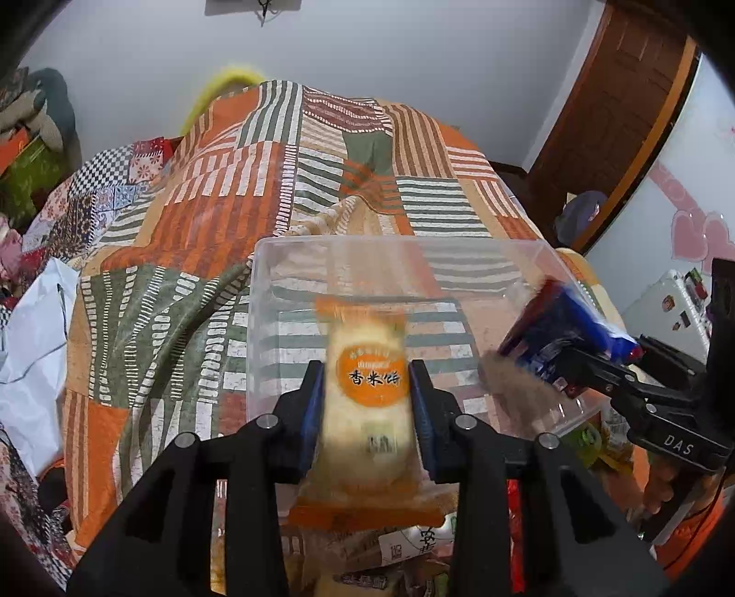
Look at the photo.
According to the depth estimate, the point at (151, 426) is 14.5 cm from the camera.
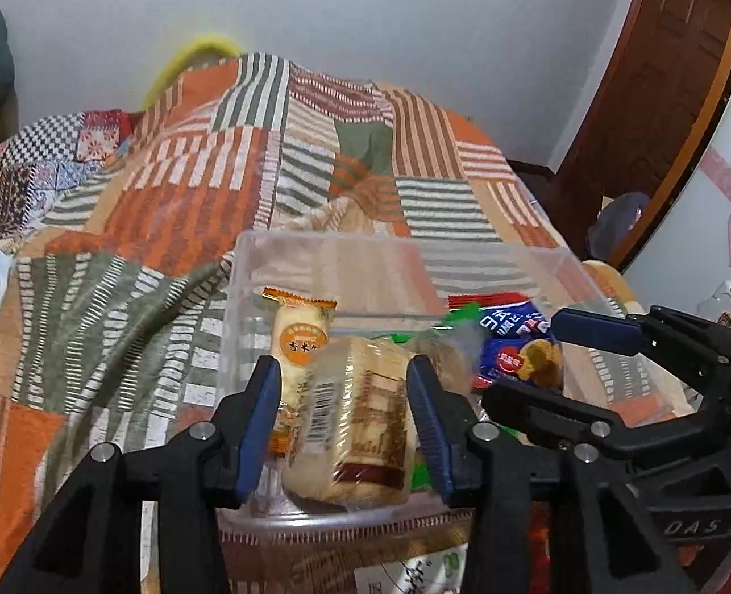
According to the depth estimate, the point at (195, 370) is 19.3 cm from the camera.
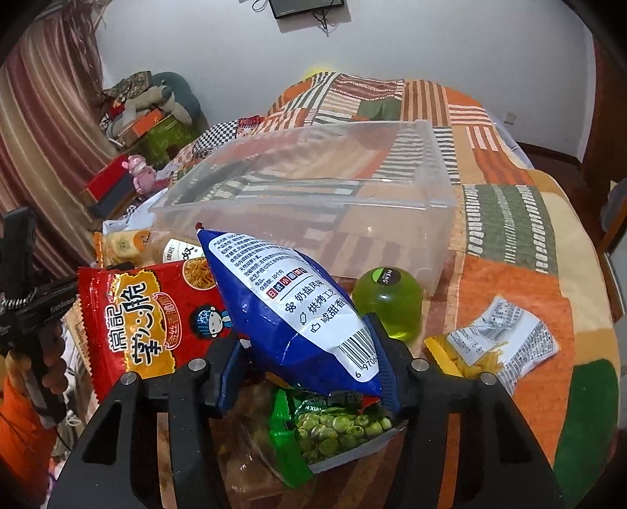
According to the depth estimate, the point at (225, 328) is 12.5 cm from the camera.
